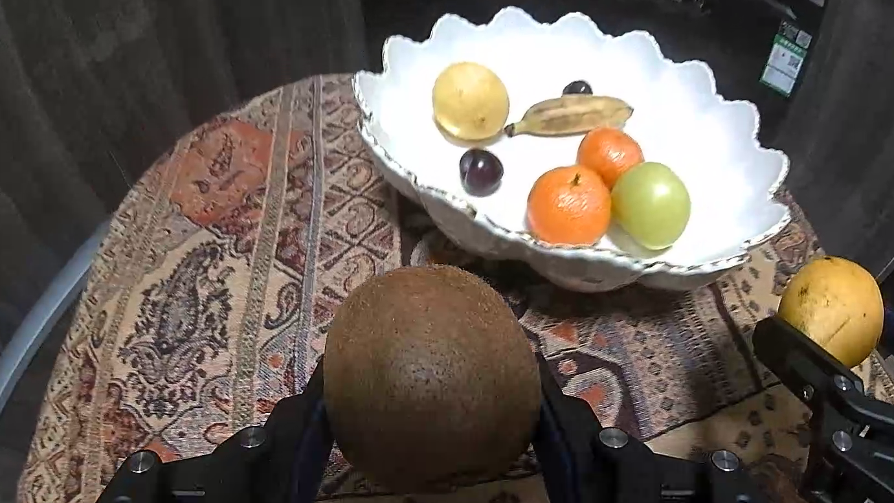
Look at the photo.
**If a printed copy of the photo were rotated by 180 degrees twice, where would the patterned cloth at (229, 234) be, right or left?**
Left

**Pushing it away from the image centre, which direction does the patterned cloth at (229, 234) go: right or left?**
Left

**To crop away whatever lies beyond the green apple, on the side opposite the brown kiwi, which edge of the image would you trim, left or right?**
Right

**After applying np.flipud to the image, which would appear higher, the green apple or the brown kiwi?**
The brown kiwi

